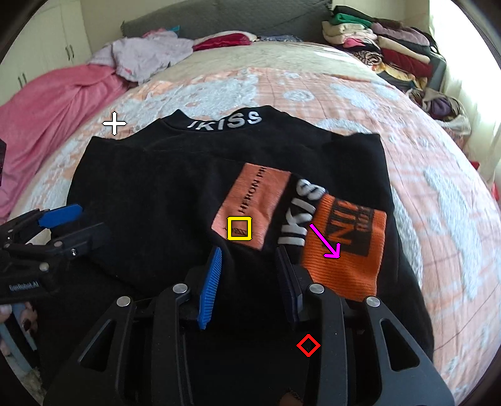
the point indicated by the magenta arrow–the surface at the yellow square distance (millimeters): 67
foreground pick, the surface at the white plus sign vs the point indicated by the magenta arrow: point indicated by the magenta arrow
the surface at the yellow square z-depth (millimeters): 130
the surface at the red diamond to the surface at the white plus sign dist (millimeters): 497
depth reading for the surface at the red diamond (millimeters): 85
